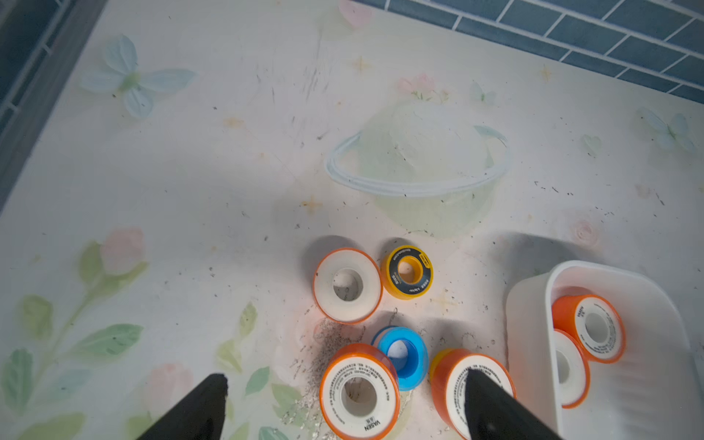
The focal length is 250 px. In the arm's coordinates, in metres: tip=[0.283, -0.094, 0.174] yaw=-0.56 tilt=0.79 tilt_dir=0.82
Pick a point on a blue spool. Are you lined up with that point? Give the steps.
Blue spool: at (411, 365)
Where the gripper would land, going straight down: (313, 339)
Error right in the picture ≈ 0.101 m
Error up in the picture ≈ -0.024 m
Picture right, in the arm's axes = (cos(yaw), sin(yaw)) = (cos(-0.56), sin(-0.56)) = (0.847, -0.531)
Picture up, in the arm's axes = (-sin(yaw), cos(yaw)) = (0.531, 0.847)
Move = error right × picture right + error up × picture up = 0.101 × (0.847, -0.531) + (-0.024) × (0.531, 0.847) = (0.073, -0.074) m
New position = tip + move = (0.283, -0.094) + (0.073, -0.074) = (0.356, -0.168) m
Distance to move = √(0.073² + (-0.074)²) = 0.104 m
Lined up (within 0.02 m)? 0.104 ≥ 0.02, so no
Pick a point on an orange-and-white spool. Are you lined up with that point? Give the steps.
Orange-and-white spool: at (360, 398)
Where the gripper would land, going straight down: (313, 339)
Error right in the picture ≈ 0.048 m
Error up in the picture ≈ -0.050 m
Picture right, in the arm's axes = (cos(yaw), sin(yaw)) = (cos(-0.56), sin(-0.56)) = (0.847, -0.531)
Picture up, in the arm's axes = (-sin(yaw), cos(yaw)) = (0.531, 0.847)
Move = error right × picture right + error up × picture up = 0.048 × (0.847, -0.531) + (-0.050) × (0.531, 0.847) = (0.014, -0.068) m
New position = tip + move = (0.283, -0.094) + (0.014, -0.068) = (0.297, -0.162) m
Distance to move = √(0.014² + (-0.068)²) = 0.069 m
Lined up (within 0.02 m)? 0.069 ≥ 0.02, so no
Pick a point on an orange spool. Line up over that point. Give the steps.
Orange spool: at (585, 315)
Where the gripper would land, going straight down: (313, 339)
Error right in the picture ≈ 0.308 m
Error up in the picture ≈ 0.023 m
Picture right, in the arm's axes = (cos(yaw), sin(yaw)) = (cos(-0.56), sin(-0.56)) = (0.847, -0.531)
Picture up, in the arm's axes = (-sin(yaw), cos(yaw)) = (0.531, 0.847)
Move = error right × picture right + error up × picture up = 0.308 × (0.847, -0.531) + 0.023 × (0.531, 0.847) = (0.273, -0.144) m
New position = tip + move = (0.283, -0.094) + (0.273, -0.144) = (0.556, -0.238) m
Distance to move = √(0.273² + (-0.144)²) = 0.309 m
Already lined up (within 0.02 m)? 0.309 ≥ 0.02, so no
